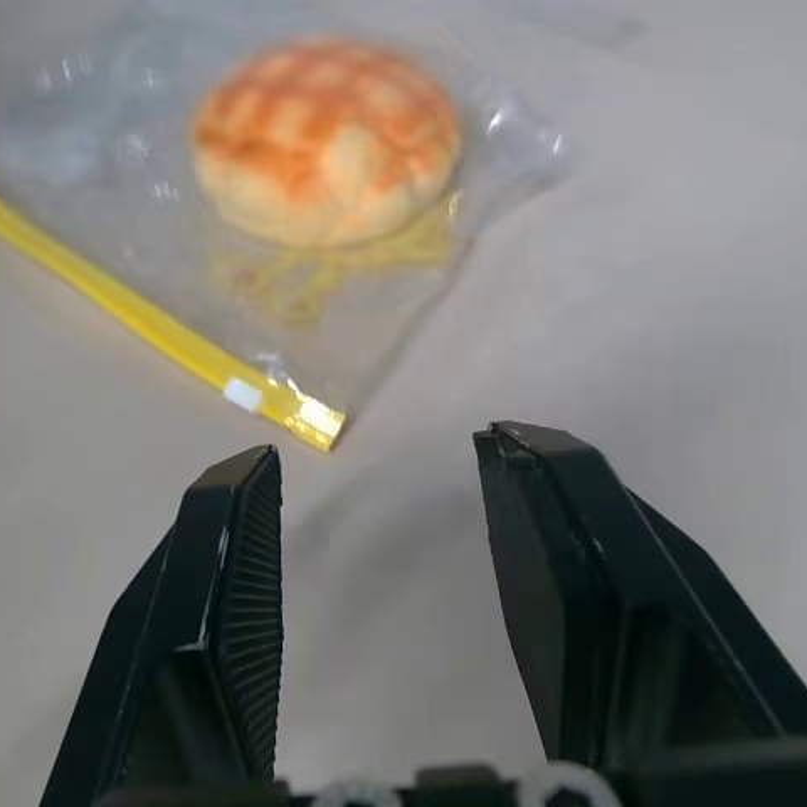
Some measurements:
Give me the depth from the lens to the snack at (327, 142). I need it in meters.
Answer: Approximately 0.224 meters.
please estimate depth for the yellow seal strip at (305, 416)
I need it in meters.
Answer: Approximately 0.183 meters.
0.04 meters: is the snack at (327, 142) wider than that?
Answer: Yes.
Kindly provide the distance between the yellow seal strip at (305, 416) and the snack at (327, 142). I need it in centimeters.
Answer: Approximately 10.0 centimeters.
